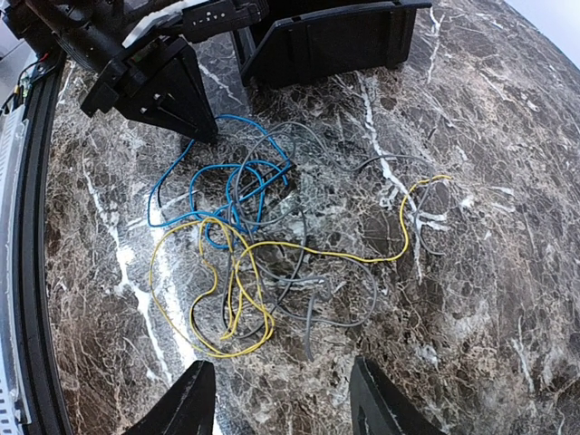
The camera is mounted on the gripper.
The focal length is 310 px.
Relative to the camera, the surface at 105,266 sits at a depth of 9.3 in.
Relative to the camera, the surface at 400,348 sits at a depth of 7.3 in.
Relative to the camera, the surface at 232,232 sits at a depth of 9.1 in.
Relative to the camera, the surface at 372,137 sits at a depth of 9.8 in.
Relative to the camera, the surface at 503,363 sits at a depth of 6.6 in.
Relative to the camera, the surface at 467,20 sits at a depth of 12.0 in.
